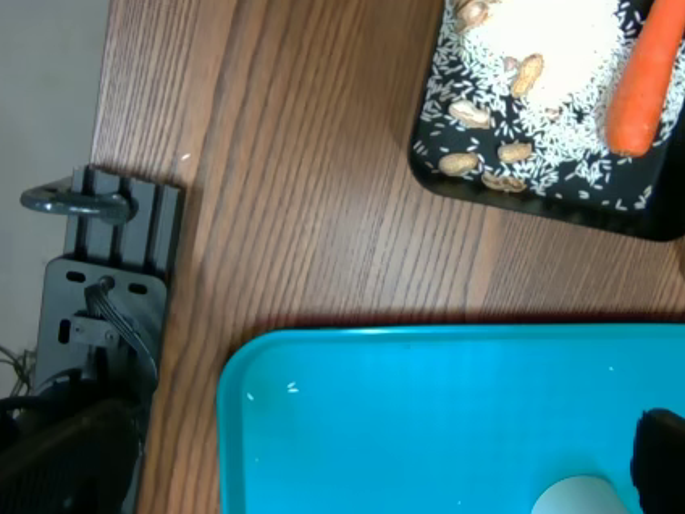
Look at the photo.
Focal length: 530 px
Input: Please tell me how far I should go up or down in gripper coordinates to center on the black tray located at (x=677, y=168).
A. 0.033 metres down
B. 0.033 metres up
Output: A
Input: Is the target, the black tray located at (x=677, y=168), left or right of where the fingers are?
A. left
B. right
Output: B
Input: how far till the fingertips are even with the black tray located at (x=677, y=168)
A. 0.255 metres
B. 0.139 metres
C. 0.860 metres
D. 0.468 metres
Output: A
